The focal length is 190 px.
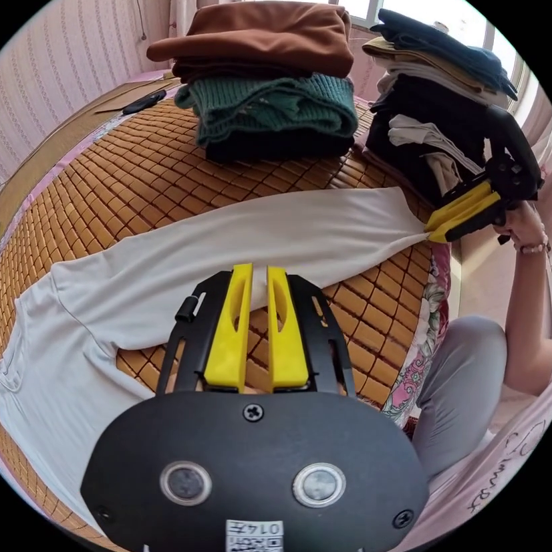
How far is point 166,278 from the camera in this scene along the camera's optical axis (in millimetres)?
197

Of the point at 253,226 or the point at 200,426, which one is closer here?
the point at 200,426

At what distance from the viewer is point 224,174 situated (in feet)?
0.89

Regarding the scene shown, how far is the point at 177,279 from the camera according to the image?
0.651 ft

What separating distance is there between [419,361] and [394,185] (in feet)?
1.02

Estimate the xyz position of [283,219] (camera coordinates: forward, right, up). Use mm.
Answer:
(239, 10, 74)

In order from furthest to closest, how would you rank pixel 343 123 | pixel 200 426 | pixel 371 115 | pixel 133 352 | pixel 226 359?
pixel 371 115, pixel 343 123, pixel 133 352, pixel 226 359, pixel 200 426

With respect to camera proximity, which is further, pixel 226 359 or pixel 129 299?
pixel 129 299

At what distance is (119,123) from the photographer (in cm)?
34.3

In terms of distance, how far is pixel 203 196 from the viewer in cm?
25.2

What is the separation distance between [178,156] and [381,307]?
0.42 meters

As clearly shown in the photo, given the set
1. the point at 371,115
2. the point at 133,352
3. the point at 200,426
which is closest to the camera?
the point at 200,426

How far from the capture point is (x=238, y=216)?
0.23m

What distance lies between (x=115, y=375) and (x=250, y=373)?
159 millimetres

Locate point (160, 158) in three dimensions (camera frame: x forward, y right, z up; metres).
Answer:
(0.280, -0.226, 0.231)

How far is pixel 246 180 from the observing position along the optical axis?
266 millimetres

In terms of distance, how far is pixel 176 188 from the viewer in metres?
0.26

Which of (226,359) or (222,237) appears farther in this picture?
(222,237)

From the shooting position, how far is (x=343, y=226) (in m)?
0.24

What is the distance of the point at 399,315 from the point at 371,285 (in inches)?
2.23

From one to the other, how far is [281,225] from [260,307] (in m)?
0.11

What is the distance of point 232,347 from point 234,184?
0.26m

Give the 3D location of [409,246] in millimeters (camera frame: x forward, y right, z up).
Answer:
(254, 213, 43)
